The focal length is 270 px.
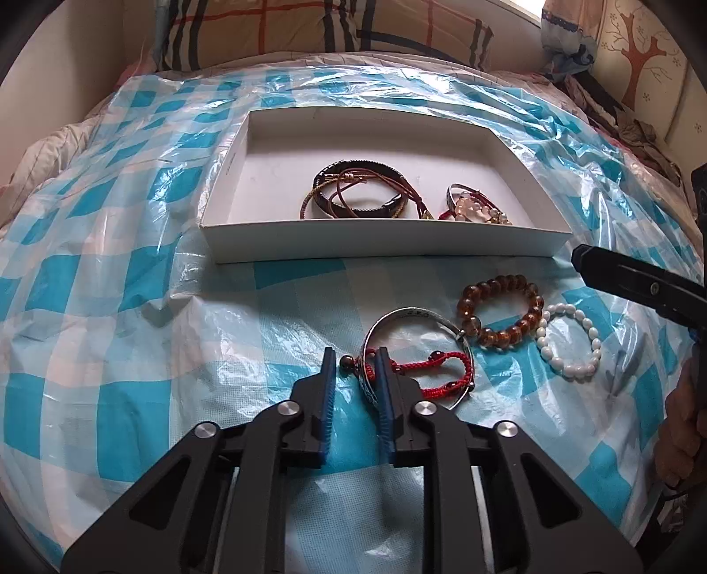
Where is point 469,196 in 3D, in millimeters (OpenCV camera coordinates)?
(109, -85, 227)

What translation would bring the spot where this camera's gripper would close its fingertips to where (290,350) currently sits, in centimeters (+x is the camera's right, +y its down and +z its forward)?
(-3.0, -0.4, 0.0)

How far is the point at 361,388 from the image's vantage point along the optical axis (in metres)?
0.12

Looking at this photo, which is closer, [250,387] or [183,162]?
[250,387]

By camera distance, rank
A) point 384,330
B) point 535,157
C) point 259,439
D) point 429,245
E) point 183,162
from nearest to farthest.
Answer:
point 259,439
point 384,330
point 429,245
point 183,162
point 535,157

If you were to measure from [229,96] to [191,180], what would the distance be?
350 mm

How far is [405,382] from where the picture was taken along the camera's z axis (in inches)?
3.66

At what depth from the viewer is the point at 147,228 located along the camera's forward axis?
17.5 centimetres

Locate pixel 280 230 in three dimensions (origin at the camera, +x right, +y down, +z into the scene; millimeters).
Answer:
(-40, -32, 148)

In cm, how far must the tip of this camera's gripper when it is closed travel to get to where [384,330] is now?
2.7

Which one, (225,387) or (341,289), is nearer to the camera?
(225,387)

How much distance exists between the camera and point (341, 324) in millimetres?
146

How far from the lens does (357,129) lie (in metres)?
0.27

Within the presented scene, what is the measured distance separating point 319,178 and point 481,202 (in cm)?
15.0

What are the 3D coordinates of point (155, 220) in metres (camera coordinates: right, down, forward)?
(-0.164, -0.056, 0.180)

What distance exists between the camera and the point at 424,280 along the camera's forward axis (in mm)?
170

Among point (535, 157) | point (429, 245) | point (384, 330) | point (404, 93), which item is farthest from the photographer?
point (404, 93)

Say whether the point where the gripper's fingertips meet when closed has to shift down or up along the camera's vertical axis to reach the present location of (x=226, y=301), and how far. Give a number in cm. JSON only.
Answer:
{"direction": "up", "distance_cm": 2.7}

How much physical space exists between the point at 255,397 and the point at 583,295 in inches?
10.24

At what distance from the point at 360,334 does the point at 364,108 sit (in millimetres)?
241

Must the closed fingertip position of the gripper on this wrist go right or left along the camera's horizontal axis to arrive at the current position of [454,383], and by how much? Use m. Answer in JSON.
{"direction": "right", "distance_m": 0.052}

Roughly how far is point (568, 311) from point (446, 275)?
111 mm

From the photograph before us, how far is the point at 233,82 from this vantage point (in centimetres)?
45.8

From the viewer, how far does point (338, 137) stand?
26.4 centimetres

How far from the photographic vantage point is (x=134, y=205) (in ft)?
0.59

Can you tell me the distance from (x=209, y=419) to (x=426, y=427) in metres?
0.09

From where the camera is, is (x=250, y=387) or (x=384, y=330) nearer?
(x=250, y=387)
